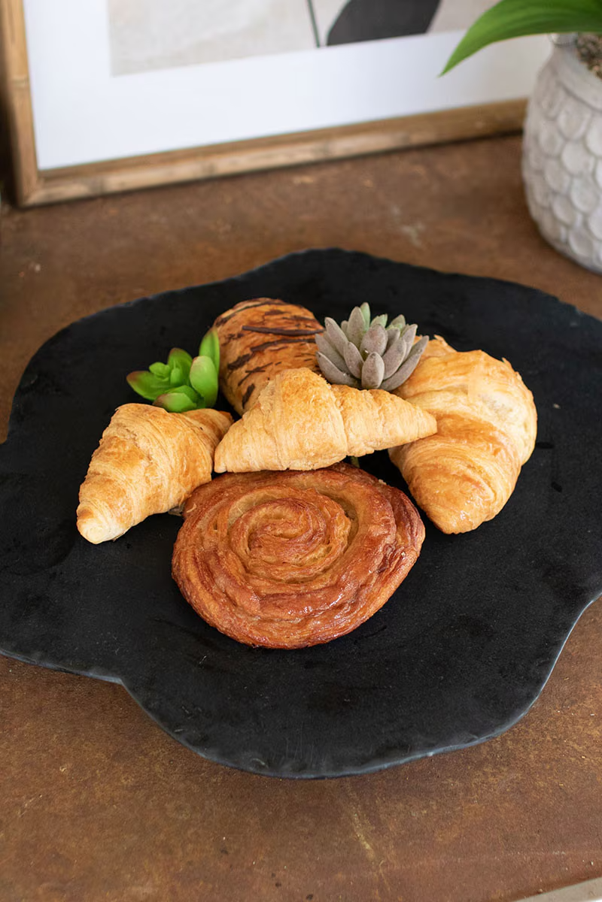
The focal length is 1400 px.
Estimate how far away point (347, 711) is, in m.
0.576
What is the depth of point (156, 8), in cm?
83.8
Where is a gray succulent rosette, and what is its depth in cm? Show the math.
Pixel: (368, 350)
Edge pixels: (317, 351), (424, 350)
Apparent size = √((424 − 317)² + (351 − 350)²) = 107 px
Actual size ≈ 5.0 cm
Distance = focal length × actual size ÷ apparent size = 1400 × 5.0 ÷ 107 = 65.4 cm
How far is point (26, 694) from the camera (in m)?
0.615
